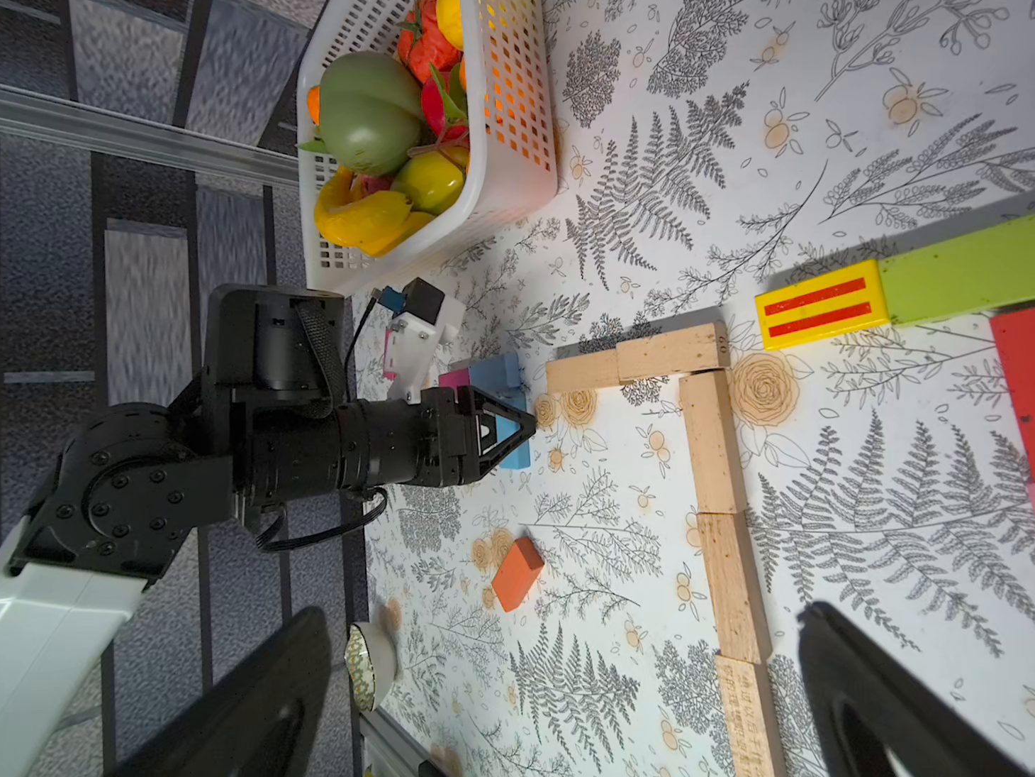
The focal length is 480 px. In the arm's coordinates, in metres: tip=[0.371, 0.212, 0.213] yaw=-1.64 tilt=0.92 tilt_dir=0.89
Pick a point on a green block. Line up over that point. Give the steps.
Green block: at (1014, 262)
Where the gripper would land: (869, 478)
Offset right in the image ≈ 0.053 m
Offset up in the image ≈ 0.089 m
Image right, in the arm's axes = (cos(yaw), sin(yaw)) = (cos(-1.64), sin(-1.64)) = (-0.069, -0.998)
Image up, in the arm's axes = (-sin(yaw), cos(yaw)) = (0.998, -0.069)
Move = offset right × image right + offset up × image up = 0.053 × (-0.069, -0.998) + 0.089 × (0.998, -0.069) = (0.085, -0.059) m
Target = tip + move = (0.371, 0.212) + (0.085, -0.059) = (0.456, 0.153) m
Length of the move = √(0.085² + (-0.059)²) = 0.103 m
Lined up before moving (within 0.02 m)? 0.103 ≥ 0.02, so no
